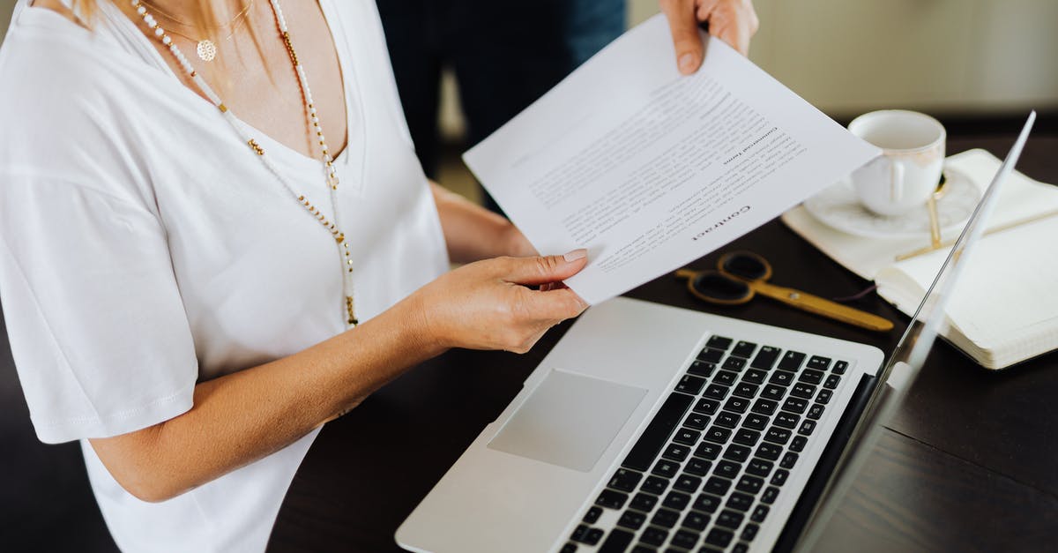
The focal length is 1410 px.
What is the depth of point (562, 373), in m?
1.010
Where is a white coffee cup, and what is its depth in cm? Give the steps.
Pixel: (898, 160)
Endpoints: (888, 214), (908, 111)
Size in pixels = √((908 − 888)² + (214 − 111)²) = 105 px
Real size ≈ 8.2 cm
Depth = focal length × real size ÷ size in pixels = 1410 × 8.2 ÷ 105 = 110.1 cm
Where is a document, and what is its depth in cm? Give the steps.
Pixel: (657, 159)
Endpoints: (486, 188), (873, 146)
Size in pixels = √((873 − 486)² + (188 − 146)²) = 389 px
Real size ≈ 27.3 cm
Depth = focal length × real size ÷ size in pixels = 1410 × 27.3 ÷ 389 = 99.0 cm
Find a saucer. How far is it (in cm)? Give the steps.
Pixel: (895, 227)
Endpoints: (808, 212), (975, 205)
Size in pixels = √((975 − 808)² + (212 − 205)²) = 167 px
Real size ≈ 13.4 cm
Depth = focal length × real size ÷ size in pixels = 1410 × 13.4 ÷ 167 = 113.1 cm
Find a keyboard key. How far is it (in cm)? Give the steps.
Pixel: (658, 431)
Endpoints: (631, 468), (684, 394)
Size in pixels = √((684 − 631)² + (468 − 394)²) = 91 px
Real size ≈ 6.0 cm
Depth = focal length × real size ÷ size in pixels = 1410 × 6.0 ÷ 91 = 93.0 cm
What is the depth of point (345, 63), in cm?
112.3
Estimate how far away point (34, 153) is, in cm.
89.2
